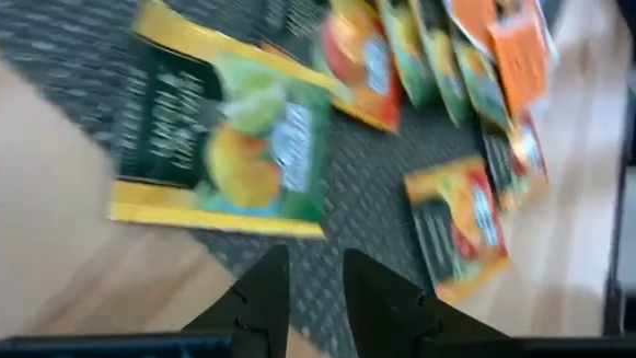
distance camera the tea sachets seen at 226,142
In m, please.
Its depth is about 0.117 m.
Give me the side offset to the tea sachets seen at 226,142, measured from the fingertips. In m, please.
Close to 0.031 m left.
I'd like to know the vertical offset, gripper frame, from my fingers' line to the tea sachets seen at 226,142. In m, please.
0.033 m up in the tool frame.
